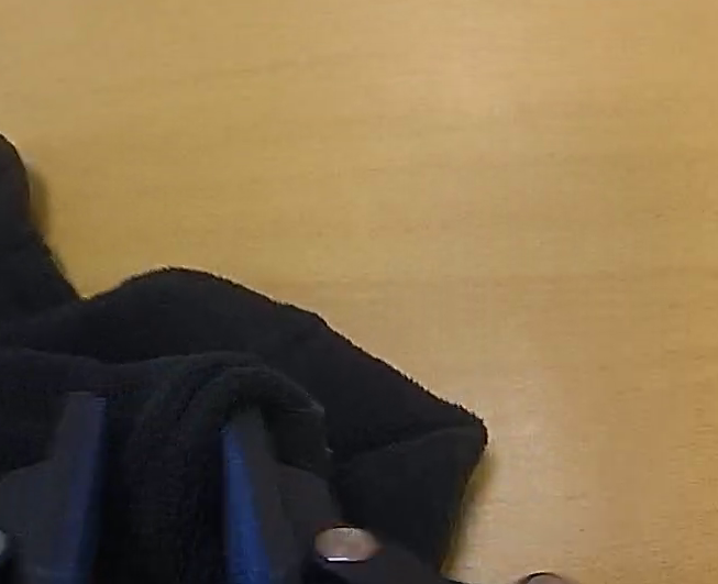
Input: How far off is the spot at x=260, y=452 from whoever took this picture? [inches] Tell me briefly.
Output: From the lens, the spot at x=260, y=452 is about 4.1 inches away.
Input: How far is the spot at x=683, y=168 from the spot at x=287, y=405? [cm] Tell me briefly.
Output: Going straight from the spot at x=683, y=168 to the spot at x=287, y=405 covers 14.3 centimeters.
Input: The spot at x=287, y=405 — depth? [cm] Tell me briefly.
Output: Along the camera's viewing axis, the spot at x=287, y=405 is 12.3 centimeters out.
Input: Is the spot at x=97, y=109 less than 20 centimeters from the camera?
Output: No
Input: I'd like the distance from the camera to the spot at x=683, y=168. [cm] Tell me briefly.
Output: Looking through the camera, the spot at x=683, y=168 is about 18.7 centimeters away.
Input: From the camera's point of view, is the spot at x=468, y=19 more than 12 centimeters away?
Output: Yes
